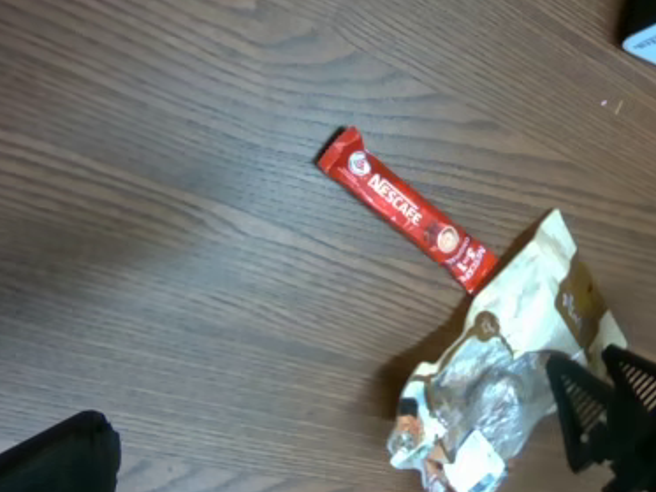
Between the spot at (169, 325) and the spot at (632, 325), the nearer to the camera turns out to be the spot at (169, 325).
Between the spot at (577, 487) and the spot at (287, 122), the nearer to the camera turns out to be the spot at (287, 122).
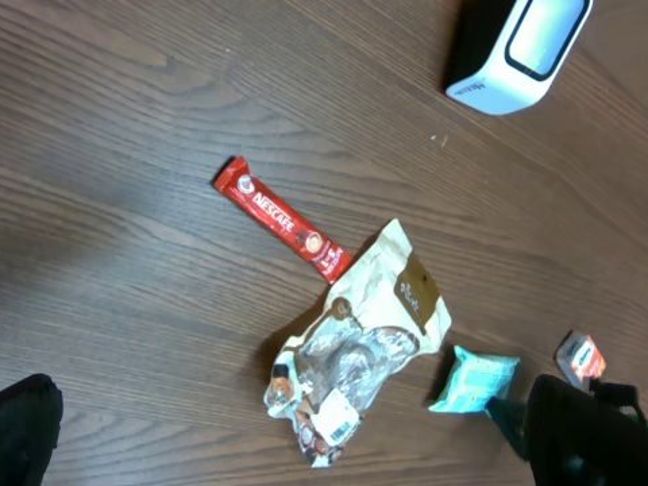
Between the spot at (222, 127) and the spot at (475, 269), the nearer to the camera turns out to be the spot at (222, 127).
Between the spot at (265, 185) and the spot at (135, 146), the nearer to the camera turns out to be the spot at (135, 146).
